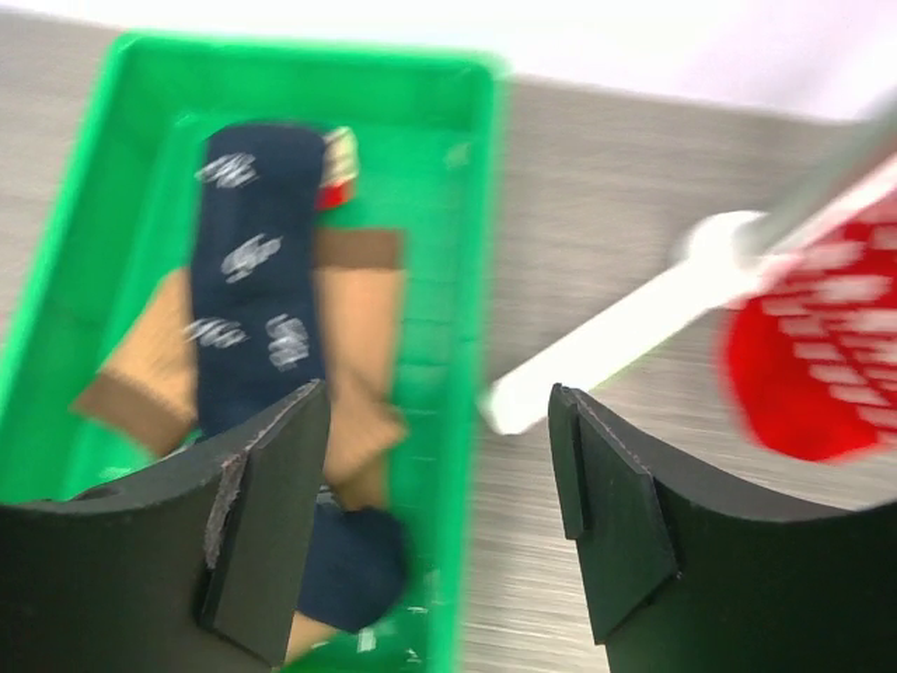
The green tray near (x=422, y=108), relative to the gripper: left side or right side?
Answer:
Left.
How far is it, along the gripper's heading, from the fingertips to the navy sock near (x=254, y=330)?
Answer:
118mm.
How much further along its pointing direction must the tool tip go to reach the level of the green tray?
Answer:
272mm.
